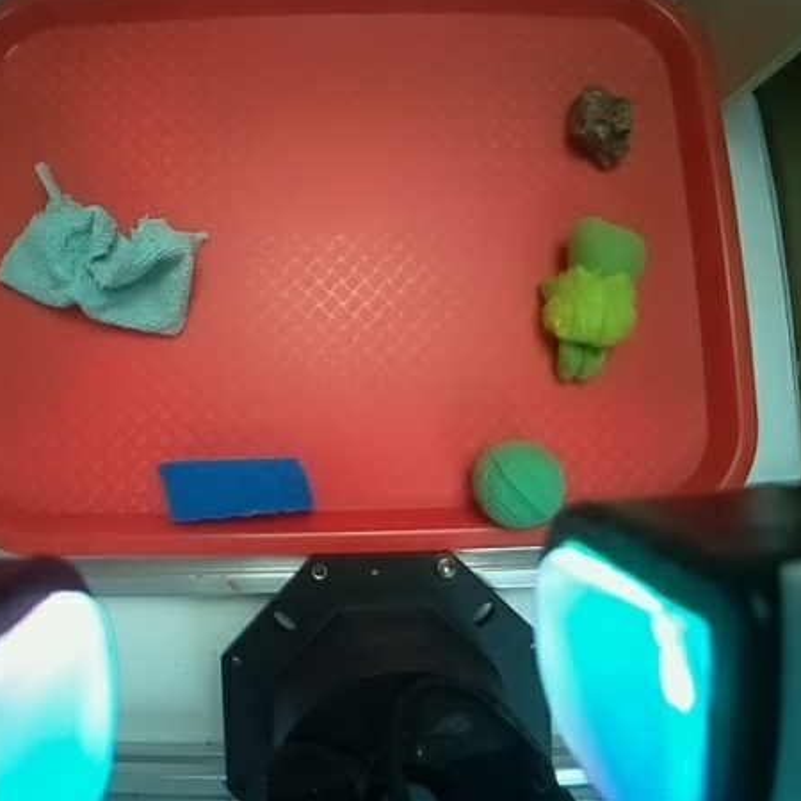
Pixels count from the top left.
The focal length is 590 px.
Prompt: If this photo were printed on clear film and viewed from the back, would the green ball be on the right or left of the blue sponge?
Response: left

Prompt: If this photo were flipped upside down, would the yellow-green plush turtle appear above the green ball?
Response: no

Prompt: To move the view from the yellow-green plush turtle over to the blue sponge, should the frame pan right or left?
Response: left

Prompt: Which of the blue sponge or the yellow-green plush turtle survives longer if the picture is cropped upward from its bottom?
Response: the yellow-green plush turtle

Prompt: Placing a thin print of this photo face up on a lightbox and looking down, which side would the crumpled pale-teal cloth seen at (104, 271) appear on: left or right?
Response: left

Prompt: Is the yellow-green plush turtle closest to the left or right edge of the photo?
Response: right

